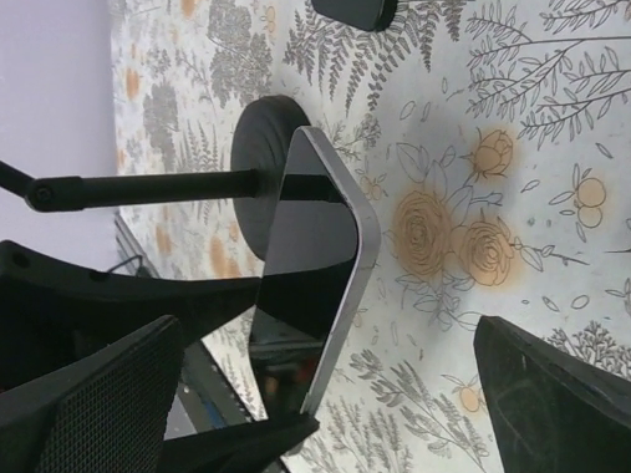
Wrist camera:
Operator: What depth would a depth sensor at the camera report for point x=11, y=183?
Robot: About 29.2cm.
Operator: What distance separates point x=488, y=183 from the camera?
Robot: About 21.2cm.
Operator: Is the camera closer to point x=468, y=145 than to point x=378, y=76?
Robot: Yes.
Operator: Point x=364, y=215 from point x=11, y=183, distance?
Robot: About 21.4cm.
